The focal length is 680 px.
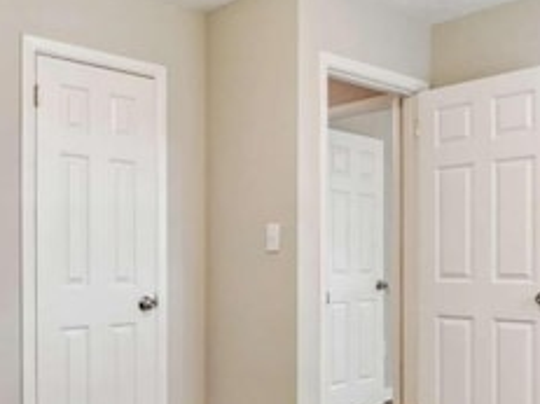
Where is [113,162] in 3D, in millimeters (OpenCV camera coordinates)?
(-752, -174, 3304)

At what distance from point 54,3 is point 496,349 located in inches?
105

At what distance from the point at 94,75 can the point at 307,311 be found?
149 centimetres

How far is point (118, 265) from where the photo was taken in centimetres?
327

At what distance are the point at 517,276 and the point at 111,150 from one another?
81.7 inches

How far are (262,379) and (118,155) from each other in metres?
1.29

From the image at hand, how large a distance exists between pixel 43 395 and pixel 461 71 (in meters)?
2.73

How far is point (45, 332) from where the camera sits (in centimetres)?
297

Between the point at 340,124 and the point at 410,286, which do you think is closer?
the point at 410,286

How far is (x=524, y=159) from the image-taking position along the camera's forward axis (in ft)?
11.2

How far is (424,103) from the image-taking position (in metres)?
3.83

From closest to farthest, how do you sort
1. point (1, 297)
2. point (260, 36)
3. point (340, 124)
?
1. point (1, 297)
2. point (260, 36)
3. point (340, 124)

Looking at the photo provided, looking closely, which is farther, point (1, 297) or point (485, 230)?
point (485, 230)

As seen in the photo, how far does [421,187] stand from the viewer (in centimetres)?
379

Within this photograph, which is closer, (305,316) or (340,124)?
(305,316)

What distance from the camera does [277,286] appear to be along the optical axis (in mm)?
3212

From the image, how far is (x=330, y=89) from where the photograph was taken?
15.5 ft

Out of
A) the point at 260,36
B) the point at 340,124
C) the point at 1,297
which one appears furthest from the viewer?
the point at 340,124

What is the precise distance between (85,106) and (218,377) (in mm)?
1499

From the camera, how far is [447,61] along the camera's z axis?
3.90m

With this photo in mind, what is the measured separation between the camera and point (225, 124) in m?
3.61

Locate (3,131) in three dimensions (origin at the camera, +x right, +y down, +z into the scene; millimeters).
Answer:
(-1136, -284, 2945)

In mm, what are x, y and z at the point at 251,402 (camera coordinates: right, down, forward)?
(-93, 1006, 3271)
